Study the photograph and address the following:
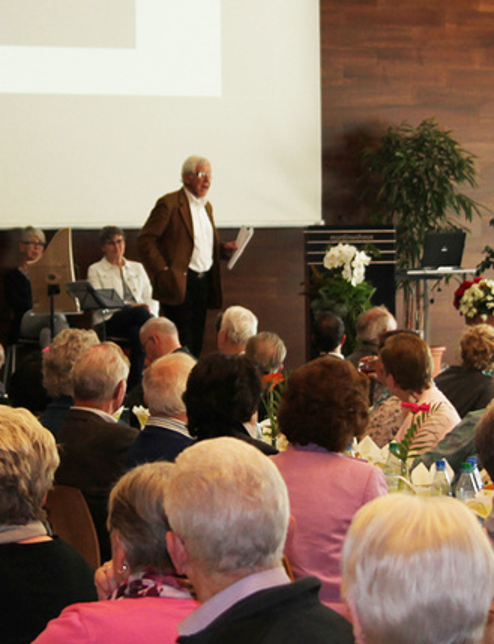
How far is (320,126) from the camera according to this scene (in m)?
11.5

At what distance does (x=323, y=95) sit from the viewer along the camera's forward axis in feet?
38.9

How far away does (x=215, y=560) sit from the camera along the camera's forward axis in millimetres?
2235

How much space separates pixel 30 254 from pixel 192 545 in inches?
337

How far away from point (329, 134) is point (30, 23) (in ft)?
8.96

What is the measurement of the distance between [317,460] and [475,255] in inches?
336

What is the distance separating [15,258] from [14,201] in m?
0.85

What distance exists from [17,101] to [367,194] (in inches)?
118

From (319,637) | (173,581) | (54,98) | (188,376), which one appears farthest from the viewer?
(54,98)

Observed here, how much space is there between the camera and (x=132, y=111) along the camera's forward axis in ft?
34.7

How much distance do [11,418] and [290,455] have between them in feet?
3.71

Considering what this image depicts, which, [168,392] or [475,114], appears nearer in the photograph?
[168,392]

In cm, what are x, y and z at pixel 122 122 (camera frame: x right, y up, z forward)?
(-89, 142, 1058)

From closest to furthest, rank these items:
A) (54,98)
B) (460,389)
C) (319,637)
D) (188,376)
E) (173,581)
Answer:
(319,637) < (173,581) < (188,376) < (460,389) < (54,98)

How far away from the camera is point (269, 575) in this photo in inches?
88.0

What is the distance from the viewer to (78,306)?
34.1 feet

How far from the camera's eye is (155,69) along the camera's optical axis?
414 inches

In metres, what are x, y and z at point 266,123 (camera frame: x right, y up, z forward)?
(0.15, 1.48, 11.06)

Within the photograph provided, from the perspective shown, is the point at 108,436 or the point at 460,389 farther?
the point at 460,389

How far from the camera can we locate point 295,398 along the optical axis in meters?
3.96

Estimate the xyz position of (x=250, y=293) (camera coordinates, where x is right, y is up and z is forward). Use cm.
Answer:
(3, 23, 1192)

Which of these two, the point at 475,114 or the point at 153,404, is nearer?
the point at 153,404

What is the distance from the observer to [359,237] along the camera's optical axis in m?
10.8
